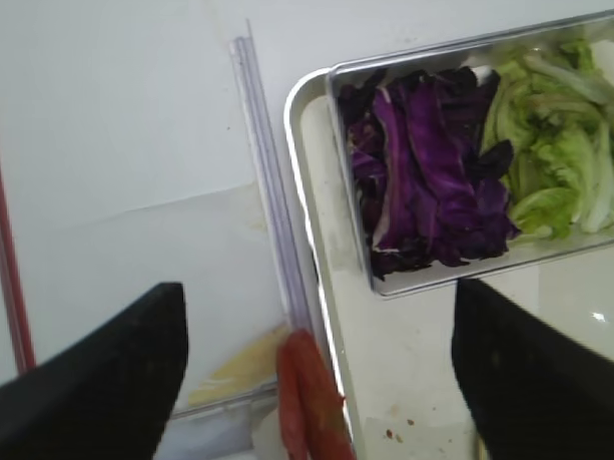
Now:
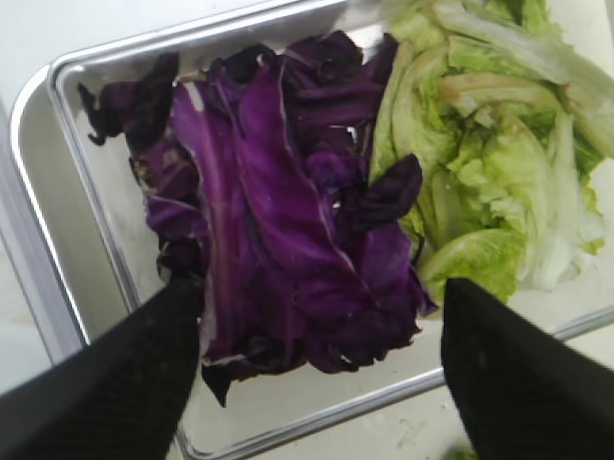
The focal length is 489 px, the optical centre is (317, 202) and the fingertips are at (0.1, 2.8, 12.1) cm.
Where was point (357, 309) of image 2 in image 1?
[471, 226]
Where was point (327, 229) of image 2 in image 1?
[461, 169]
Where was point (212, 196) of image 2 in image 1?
[393, 149]
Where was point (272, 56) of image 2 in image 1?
[428, 77]
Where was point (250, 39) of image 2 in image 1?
[418, 66]
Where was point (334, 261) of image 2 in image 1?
[464, 189]
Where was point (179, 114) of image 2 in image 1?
[378, 104]
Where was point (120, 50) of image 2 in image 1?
[361, 64]
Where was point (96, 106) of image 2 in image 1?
[338, 95]
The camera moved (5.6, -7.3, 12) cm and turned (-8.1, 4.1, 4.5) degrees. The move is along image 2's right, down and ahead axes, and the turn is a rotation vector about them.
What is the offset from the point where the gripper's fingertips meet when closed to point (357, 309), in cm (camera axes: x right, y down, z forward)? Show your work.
Match in image 1: (471, 226)
Lens distortion: small
With the camera's turn undone = (471, 226) rotated by (8.1, -4.1, -4.5) degrees = (433, 146)
Shift in y = 146 − 309 = -163 px
Pixels from centre = 146 − 202 = -56 px
Depth = (focal length × move down − pixels from centre × move ahead) ÷ shift = (489 × (-7.3) − (-56) × 12) ÷ (-163) = (-3569.7 − (-672)) ÷ (-163) = -2897.7 ÷ (-163) = 17.8 cm
Right of the camera = (x − centre x) × depth ÷ focal length = (357 − 317) × 17.8 ÷ 489 = 1.5 cm
Down from the camera = (y − centre y) × depth ÷ focal length = (309 − 202) × 17.8 ÷ 489 = 3.9 cm
From the fingertips = (right, down, depth) − fingertips = (1.5, 3.9, 17.8) − (0.1, 2.8, 12.1) = (1.4, 1.1, 5.7) cm
If I closed now, would that point be between the fingertips? no
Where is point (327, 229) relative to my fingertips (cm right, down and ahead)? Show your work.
Match in image 1: (461, 169)
Lens distortion: small
With the camera's turn undone = (461, 169) rotated by (8.1, -4.1, -4.5) degrees = (421, 90)
Shift in y = 90 − 229 = -139 px
Pixels from centre = 90 − 202 = -112 px
Depth = (focal length × move down − pixels from centre × move ahead) ÷ shift = (489 × (-7.3) − (-112) × 12) ÷ (-139) = (-3569.7 − (-1344)) ÷ (-139) = -2225.7 ÷ (-139) = 16.0 cm
Right of the camera = (x − centre x) × depth ÷ focal length = (327 − 317) × 16.0 ÷ 489 = 0.3 cm
Down from the camera = (y − centre y) × depth ÷ focal length = (229 − 202) × 16.0 ÷ 489 = 0.9 cm
From the fingertips = (right, down, depth) − fingertips = (0.3, 0.9, 16.0) − (0.1, 2.8, 12.1) = (0.2, -1.9, 3.9) cm
If I closed now, would that point be between the fingertips? no
